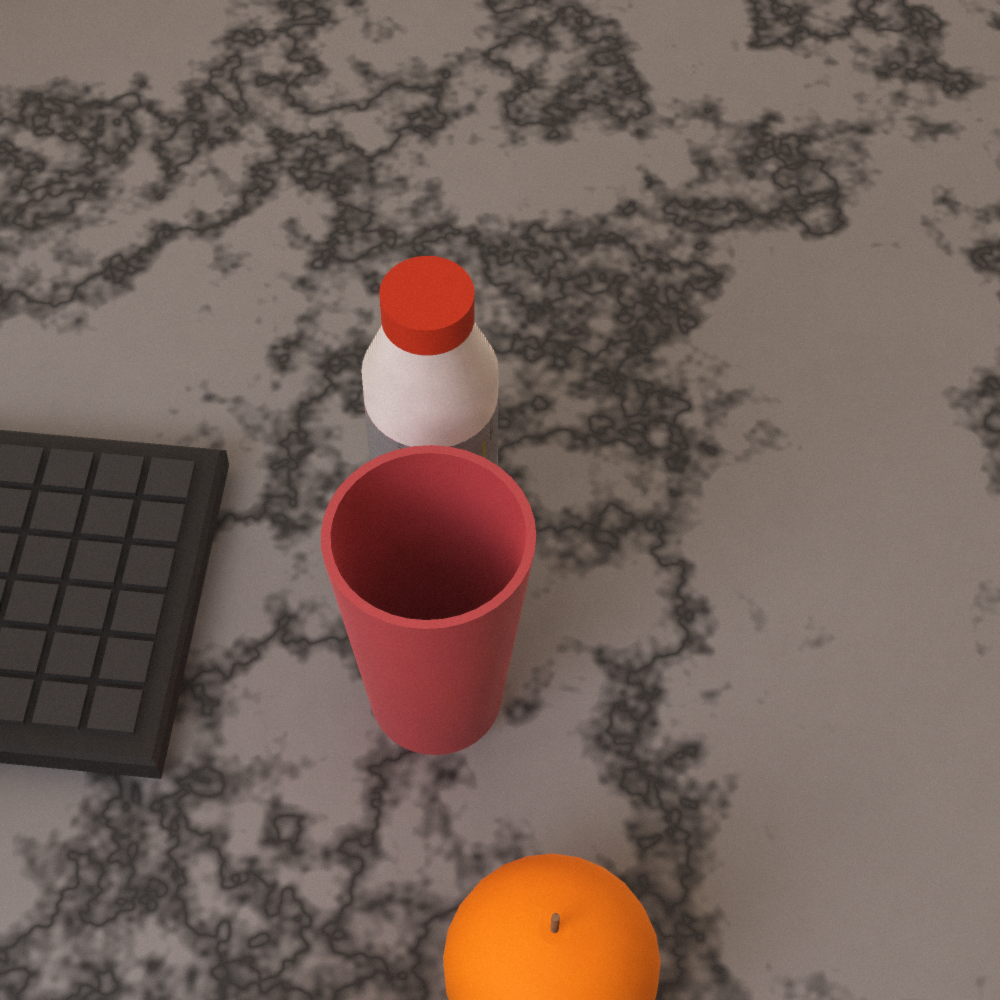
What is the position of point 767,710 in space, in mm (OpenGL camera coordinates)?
(94, -74, -672)

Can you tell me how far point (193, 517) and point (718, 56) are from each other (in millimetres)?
326

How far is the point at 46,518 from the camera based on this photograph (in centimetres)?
69.3

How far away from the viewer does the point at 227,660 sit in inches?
26.83

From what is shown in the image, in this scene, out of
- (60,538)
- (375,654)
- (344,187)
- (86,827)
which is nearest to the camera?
(375,654)

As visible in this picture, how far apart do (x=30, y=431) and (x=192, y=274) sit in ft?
0.31

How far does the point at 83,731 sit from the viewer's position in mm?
651

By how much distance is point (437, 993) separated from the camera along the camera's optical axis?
0.62 m

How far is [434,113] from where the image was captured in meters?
0.82

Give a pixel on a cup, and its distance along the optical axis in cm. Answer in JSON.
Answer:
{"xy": [430, 566], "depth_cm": 64.6}

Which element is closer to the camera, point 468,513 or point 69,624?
point 468,513

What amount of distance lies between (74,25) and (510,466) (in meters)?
0.30

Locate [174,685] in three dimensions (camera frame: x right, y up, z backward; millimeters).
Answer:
(-113, -64, -662)

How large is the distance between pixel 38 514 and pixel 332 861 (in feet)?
0.56

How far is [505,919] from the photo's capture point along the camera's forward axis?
1.865 ft

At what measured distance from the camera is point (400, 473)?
604mm

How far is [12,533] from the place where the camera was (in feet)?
2.27

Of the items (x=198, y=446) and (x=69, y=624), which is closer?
(x=69, y=624)
